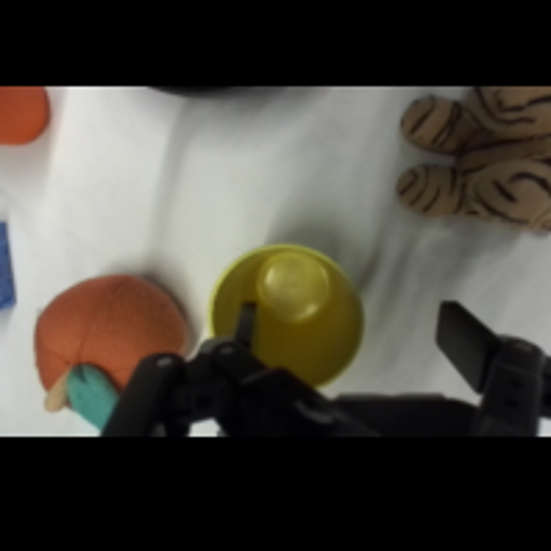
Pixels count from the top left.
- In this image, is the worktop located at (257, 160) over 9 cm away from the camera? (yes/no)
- yes
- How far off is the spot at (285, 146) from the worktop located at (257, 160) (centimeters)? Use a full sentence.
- The real-world distance between the worktop located at (257, 160) and the spot at (285, 146) is approximately 2.2 cm.
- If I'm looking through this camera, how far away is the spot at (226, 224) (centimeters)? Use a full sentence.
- The spot at (226, 224) appears at a camera distance of 24.6 cm.
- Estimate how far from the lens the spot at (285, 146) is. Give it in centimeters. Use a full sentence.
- The estimated depth of the spot at (285, 146) from the camera is 23.0 cm.
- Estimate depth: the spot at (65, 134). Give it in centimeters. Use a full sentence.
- The z-distance from the camera to the spot at (65, 134) is 25.2 cm.
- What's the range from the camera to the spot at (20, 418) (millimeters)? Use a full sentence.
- From the lens, the spot at (20, 418) is about 306 mm away.
